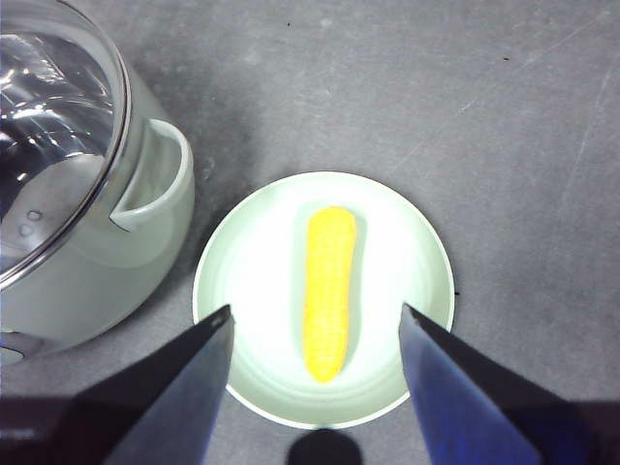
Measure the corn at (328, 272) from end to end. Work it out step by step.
Physical size ≈ 13.2 cm
Opposite edges: (320, 382), (333, 206)
Size in pixels = √((333 - 320)² + (382 - 206)²) = 176 px
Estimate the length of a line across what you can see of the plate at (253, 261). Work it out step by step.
Physical size ≈ 19.8 cm
Opposite edges: (252, 410), (387, 188)
Size in pixels = √((387 - 252)² + (410 - 188)²) = 260 px
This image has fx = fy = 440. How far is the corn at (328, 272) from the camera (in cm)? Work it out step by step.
Distance = focal length × physical size / size in pixels = 440 × 13.2 / 176 = 33.0 cm
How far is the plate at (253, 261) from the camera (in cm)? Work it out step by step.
Distance = focal length × physical size / size in pixels = 440 × 19.8 / 260 = 33.5 cm
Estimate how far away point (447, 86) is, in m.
0.423
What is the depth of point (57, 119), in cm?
37.9
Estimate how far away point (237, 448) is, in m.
0.321
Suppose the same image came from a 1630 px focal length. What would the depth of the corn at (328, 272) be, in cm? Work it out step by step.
Distance = focal length × physical size / size in pixels = 1630 × 13.2 / 176 = 122.2 cm
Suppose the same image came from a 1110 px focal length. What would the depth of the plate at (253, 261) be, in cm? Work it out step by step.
Distance = focal length × physical size / size in pixels = 1110 × 19.8 / 260 = 84.5 cm
